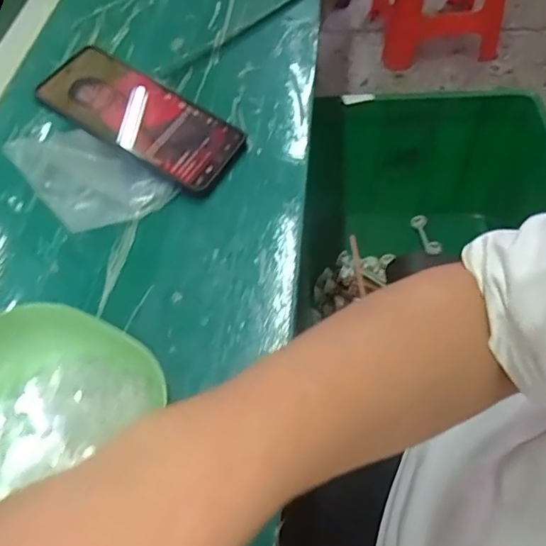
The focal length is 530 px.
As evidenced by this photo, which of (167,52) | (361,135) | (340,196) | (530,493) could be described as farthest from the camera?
(340,196)

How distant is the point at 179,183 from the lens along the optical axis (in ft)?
1.375

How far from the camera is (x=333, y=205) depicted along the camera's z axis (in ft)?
4.231

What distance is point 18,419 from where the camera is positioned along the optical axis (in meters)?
0.320

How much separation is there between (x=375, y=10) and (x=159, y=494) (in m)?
2.135

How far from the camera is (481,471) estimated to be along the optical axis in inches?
13.11

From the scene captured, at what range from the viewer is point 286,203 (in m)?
0.411

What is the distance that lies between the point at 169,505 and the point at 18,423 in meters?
0.199

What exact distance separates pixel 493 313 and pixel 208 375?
0.574 ft

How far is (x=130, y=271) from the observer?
1.249ft

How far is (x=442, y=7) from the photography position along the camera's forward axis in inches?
77.17

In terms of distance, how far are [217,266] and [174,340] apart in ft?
0.216

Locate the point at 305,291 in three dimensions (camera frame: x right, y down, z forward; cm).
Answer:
(6.3, 3.6, 103.6)

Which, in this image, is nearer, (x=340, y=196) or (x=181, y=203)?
(x=181, y=203)

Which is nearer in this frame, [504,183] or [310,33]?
[310,33]

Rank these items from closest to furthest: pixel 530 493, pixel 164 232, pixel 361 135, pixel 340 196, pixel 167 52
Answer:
pixel 530 493
pixel 164 232
pixel 167 52
pixel 361 135
pixel 340 196

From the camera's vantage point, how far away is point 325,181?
1.241m

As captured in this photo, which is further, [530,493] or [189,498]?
[530,493]

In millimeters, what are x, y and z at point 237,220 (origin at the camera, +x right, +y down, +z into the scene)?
(-27, -40, 405)

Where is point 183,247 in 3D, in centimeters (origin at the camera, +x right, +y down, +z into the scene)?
(-6.8, -2.0, 39.9)

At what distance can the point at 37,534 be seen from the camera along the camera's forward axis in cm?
15.1

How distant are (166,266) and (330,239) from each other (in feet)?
3.233

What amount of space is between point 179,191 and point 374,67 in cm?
149.0
